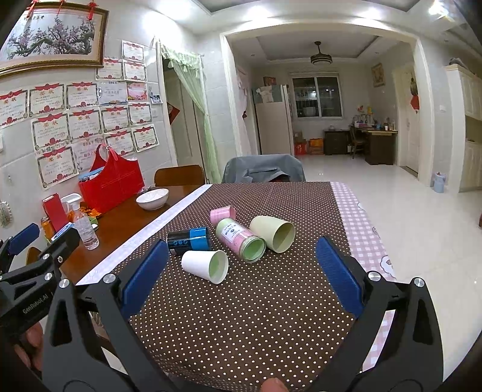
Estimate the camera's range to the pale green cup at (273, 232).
Around 39.8 cm.

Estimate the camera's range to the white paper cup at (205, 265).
Around 33.4 cm.

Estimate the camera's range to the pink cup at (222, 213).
Around 55.5 cm.

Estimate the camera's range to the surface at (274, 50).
Around 324.8 cm.

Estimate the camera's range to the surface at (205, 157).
Around 261.4 cm.

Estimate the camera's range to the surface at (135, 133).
Around 125.9 cm.

